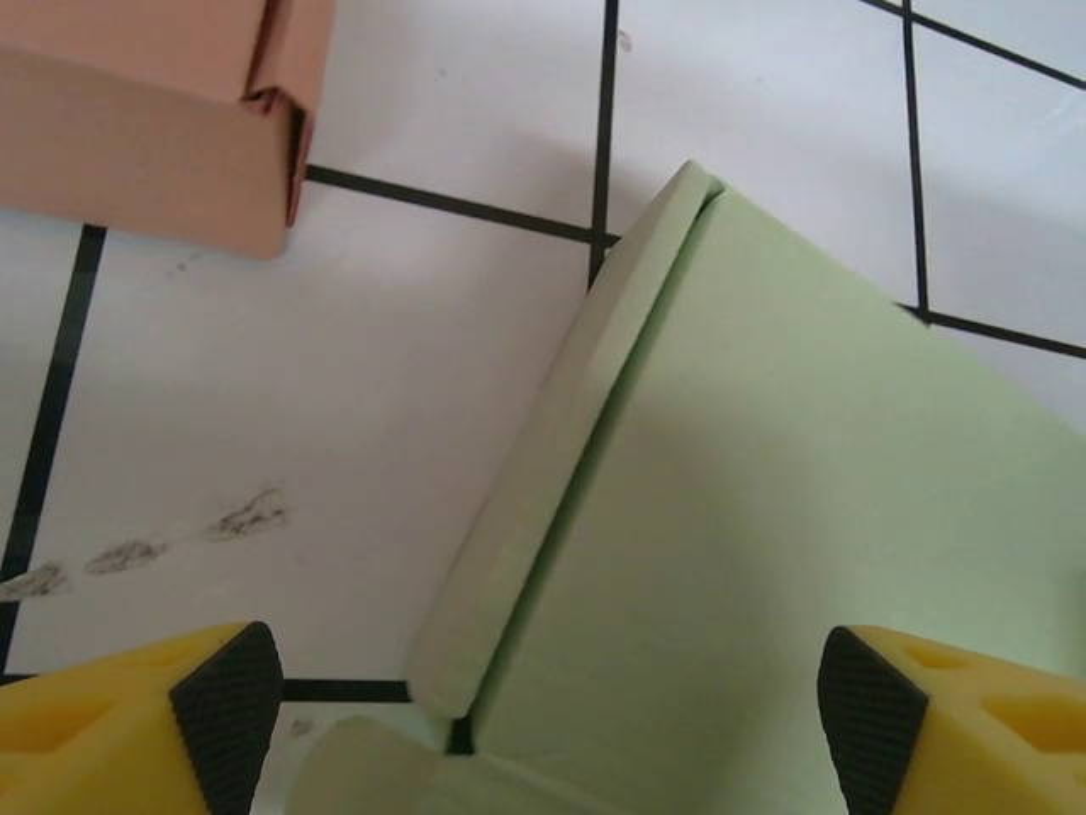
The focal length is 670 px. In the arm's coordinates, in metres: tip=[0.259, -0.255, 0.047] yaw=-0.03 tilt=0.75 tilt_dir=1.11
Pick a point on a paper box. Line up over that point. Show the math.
Paper box: pixel (759, 462)
Where the gripper would land: (536, 650)
Gap right in the picture ≈ 0.038 m
Gap up in the picture ≈ 0.029 m
Picture right, in the arm's axes = (cos(yaw), sin(yaw)) = (cos(-0.03), sin(-0.03)) = (1.000, -0.030)
Picture up, in the arm's axes = (-sin(yaw), cos(yaw)) = (0.030, 1.000)
Move = gap right × picture right + gap up × picture up = 0.038 × (1.000, -0.030) + 0.029 × (0.030, 1.000) = (0.039, 0.028) m
Target = tip + move = (0.259, -0.255) + (0.039, 0.028) = (0.298, -0.227) m
Distance to move = √(0.039² + 0.028²) = 0.048 m
Lined up to begin with (within 0.02 m)? 0.048 ≥ 0.02, so no
